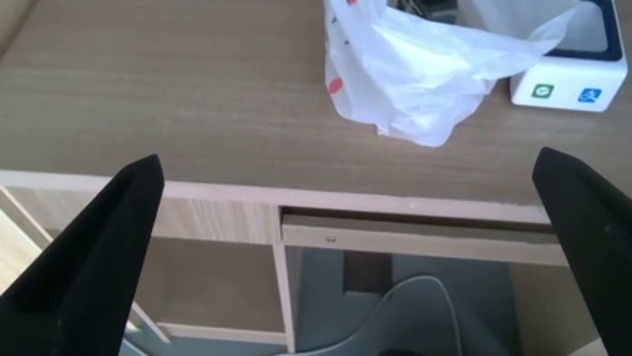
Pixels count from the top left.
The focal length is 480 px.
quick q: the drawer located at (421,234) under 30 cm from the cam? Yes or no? No
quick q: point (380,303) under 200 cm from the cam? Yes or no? Yes
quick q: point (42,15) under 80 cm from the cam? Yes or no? Yes
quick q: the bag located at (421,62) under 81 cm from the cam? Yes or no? Yes
